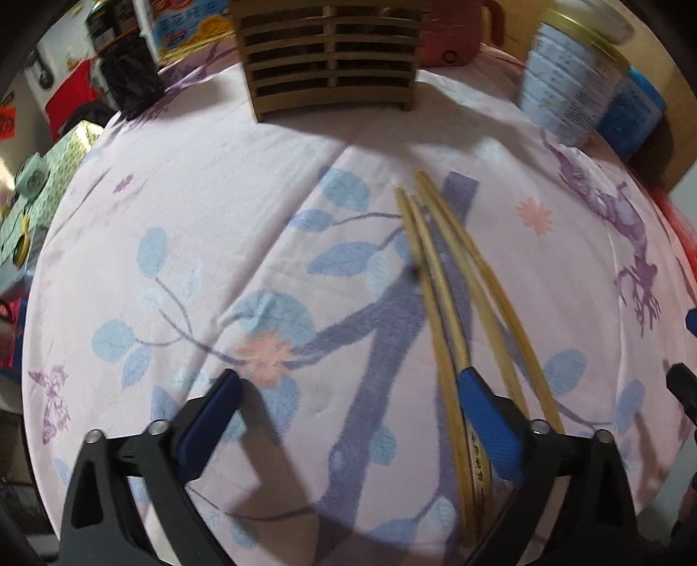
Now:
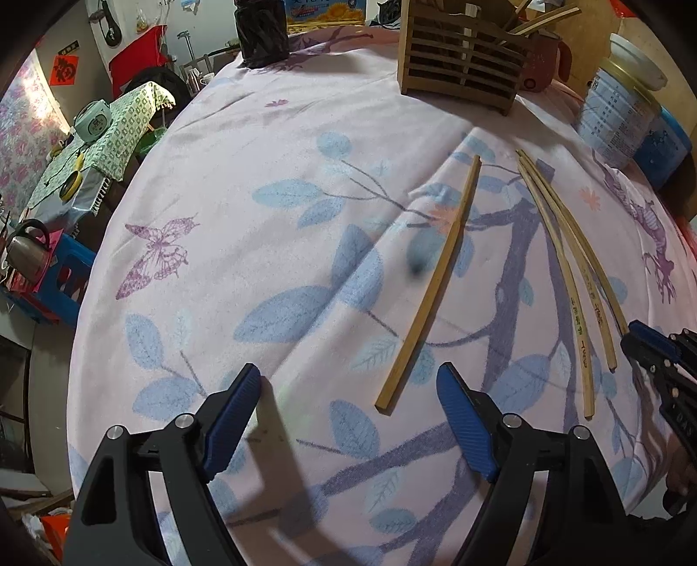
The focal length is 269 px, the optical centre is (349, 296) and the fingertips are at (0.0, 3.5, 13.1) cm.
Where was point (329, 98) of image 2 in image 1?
[171, 160]
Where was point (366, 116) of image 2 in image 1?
[197, 184]
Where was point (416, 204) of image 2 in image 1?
[223, 340]
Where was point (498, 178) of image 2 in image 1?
[364, 242]
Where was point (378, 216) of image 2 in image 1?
[182, 369]
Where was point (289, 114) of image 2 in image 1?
[126, 204]
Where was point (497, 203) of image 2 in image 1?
[353, 297]
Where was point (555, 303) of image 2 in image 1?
[437, 446]
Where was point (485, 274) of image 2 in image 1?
[315, 435]
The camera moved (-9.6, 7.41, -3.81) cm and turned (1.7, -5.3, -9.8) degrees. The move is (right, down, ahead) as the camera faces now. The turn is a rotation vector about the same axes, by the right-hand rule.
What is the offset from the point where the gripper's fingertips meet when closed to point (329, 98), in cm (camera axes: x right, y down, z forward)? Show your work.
Same point in image 1: (171, 160)
Lens distortion: too large to triangulate
Estimated depth ~ 22.5 cm
Right of the camera ~ -2.1 cm
Down from the camera ~ -20.8 cm
Offset = (right, down, depth) - fingertips = (-2.1, -20.8, 22.5) - (0.0, 3.5, 13.1) = (-2.1, -24.3, 9.4) cm
Would closing now pinch that exact spot? no
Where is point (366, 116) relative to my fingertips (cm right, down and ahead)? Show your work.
Same point in image 1: (197, 184)
Lens distortion: too large to triangulate
Estimated depth ~ 20.8 cm
Right of the camera ~ 1.5 cm
Down from the camera ~ -16.6 cm
Offset = (right, down, depth) - fingertips = (1.5, -16.6, 20.8) - (0.0, 3.5, 13.1) = (1.5, -20.1, 7.7) cm
Would closing now pinch that exact spot? no
